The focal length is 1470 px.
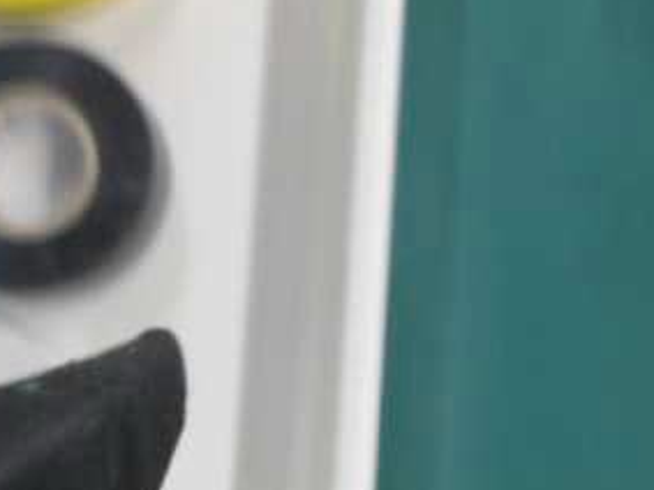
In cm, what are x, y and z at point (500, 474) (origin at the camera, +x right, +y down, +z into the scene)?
(4.6, 6.1, 38.5)

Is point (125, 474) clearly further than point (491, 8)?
No

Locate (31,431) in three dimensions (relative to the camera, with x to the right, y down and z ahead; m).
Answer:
(-0.025, 0.016, 0.126)

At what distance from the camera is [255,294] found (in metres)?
0.399

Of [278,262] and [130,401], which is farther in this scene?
[278,262]

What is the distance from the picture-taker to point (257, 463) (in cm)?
39.1

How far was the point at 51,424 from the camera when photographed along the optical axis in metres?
0.128

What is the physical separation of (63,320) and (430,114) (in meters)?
0.114

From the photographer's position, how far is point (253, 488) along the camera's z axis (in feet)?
1.281

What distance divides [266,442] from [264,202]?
0.214 ft

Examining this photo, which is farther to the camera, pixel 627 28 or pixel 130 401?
pixel 627 28

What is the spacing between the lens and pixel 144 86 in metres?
0.412

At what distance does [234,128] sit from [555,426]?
11.9cm

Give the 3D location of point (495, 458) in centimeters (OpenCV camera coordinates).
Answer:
(4.5, 5.7, 38.6)

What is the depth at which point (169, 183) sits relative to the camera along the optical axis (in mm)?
407

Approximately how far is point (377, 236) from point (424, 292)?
43 mm

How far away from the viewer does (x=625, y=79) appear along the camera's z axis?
1.306 ft

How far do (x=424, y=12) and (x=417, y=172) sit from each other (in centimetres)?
4.5

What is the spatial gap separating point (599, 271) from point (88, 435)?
10.77 inches

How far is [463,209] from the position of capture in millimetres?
398

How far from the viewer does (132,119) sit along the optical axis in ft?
1.279
